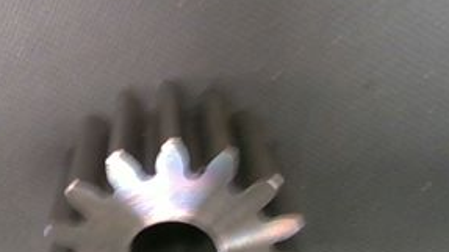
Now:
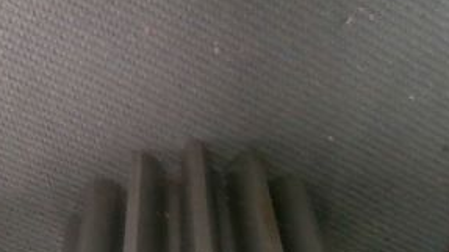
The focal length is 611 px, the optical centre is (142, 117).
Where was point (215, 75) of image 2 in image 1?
[180, 26]
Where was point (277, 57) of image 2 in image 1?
[227, 10]
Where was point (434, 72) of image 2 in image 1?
[349, 21]
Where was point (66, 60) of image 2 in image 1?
[65, 14]
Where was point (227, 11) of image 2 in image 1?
out of view
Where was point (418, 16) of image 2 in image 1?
out of view
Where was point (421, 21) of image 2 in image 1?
out of view
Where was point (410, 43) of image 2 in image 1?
out of view
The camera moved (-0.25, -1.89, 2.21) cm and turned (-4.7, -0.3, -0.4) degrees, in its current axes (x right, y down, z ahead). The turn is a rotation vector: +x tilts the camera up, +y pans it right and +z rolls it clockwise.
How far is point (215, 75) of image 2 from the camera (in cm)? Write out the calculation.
Match in image 1: (180, 26)
Lens distortion: small
Without the rotation = (180, 26) rotated by (4.7, 0.3, 0.4) degrees = (185, -26)
Parallax in y = -26 - 75 = -101 px
Pixels from centre = -26 - 117 = -143 px
Depth = (focal length × move down - pixels from centre × move ahead) / parallax = (611 × (-1.89) - (-143) × 2.21) / (-101) = (-1154.79 - (-316.03)) / (-101) = -838.76 / (-101) = 8.3 cm
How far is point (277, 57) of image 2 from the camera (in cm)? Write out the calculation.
Match in image 1: (227, 10)
Lens distortion: small
Without the rotation = (227, 10) rotated by (4.7, 0.3, 0.4) degrees = (233, -42)
Parallax in y = -42 - 57 = -99 px
Pixels from centre = -42 - 117 = -159 px
Depth = (focal length × move down - pixels from centre × move ahead) / parallax = (611 × (-1.89) - (-159) × 2.21) / (-99) = (-1154.79 - (-351.39)) / (-99) = -803.4 / (-99) = 8.1 cm
